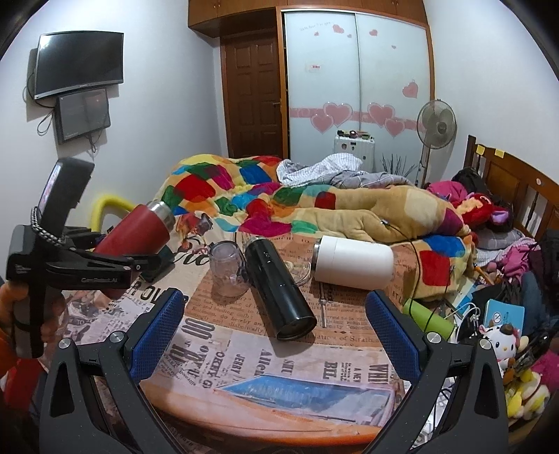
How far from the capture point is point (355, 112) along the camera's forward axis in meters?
1.751

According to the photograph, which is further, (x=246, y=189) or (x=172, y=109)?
(x=172, y=109)

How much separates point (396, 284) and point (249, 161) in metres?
0.998

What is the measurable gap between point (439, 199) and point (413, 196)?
0.117 meters

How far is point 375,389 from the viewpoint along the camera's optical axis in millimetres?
211

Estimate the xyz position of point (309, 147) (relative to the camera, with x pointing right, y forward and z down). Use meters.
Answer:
(0.372, 2.053, -0.839)

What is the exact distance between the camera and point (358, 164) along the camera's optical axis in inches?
41.85

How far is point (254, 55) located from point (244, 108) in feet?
2.503

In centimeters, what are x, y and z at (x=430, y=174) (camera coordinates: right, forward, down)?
(161.5, 172.5, -58.3)

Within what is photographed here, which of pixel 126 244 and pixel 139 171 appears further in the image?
pixel 139 171

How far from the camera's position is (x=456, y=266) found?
476 millimetres

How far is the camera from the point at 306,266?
425mm

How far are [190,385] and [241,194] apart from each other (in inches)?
32.74

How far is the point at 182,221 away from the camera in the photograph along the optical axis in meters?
0.690

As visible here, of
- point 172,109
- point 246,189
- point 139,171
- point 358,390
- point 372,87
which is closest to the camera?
point 358,390

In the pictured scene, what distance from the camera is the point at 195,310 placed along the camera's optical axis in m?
0.351

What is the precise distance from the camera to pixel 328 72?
5.230 feet

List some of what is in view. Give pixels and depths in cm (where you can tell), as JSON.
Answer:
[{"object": "round table", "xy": [245, 402], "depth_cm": 21.9}, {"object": "clear glass mug", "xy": [227, 265]}, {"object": "green bottle", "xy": [428, 318], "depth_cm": 39.5}, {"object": "white cup", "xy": [355, 262], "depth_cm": 32.7}, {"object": "colourful blanket", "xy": [280, 199], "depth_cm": 86.3}, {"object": "black flask", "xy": [280, 290], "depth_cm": 31.0}]
